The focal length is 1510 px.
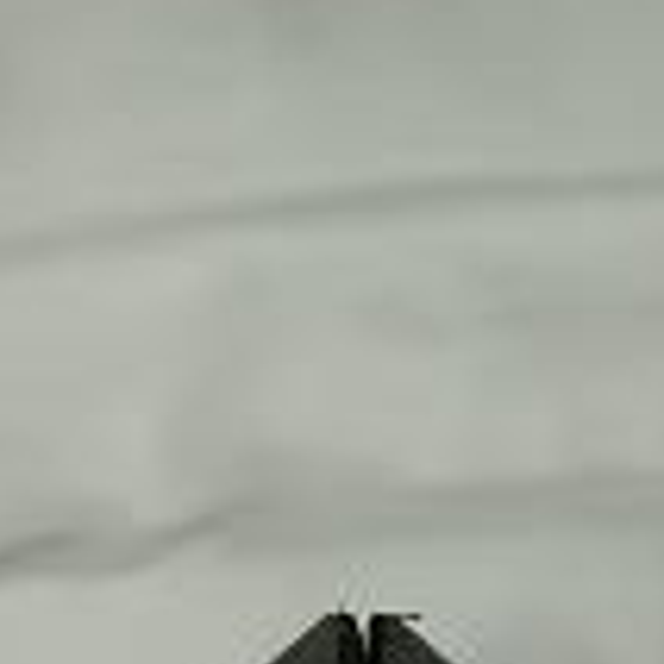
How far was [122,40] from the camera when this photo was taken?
0.787ft

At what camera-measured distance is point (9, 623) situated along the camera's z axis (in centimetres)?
23.5

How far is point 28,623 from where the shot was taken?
0.237 meters

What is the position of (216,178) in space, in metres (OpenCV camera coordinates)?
(-0.019, -0.025, 0.250)

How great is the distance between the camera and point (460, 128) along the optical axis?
0.903 feet

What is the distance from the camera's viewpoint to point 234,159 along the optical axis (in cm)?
25.1

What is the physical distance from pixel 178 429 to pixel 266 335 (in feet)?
0.073

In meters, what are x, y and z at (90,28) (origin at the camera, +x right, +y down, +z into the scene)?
(-0.037, -0.047, 0.237)

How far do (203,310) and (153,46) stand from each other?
0.043 metres

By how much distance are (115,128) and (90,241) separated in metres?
0.018

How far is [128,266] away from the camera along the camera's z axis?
242 millimetres

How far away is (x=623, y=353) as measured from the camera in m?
0.300

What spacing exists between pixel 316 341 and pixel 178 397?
2.8 cm

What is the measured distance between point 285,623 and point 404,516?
3.0 cm

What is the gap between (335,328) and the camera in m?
0.264

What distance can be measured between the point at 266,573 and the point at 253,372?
35mm

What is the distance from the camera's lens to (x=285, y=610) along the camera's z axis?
10.31 inches

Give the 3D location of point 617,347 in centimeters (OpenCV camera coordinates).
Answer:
(5.7, 0.3, 29.9)
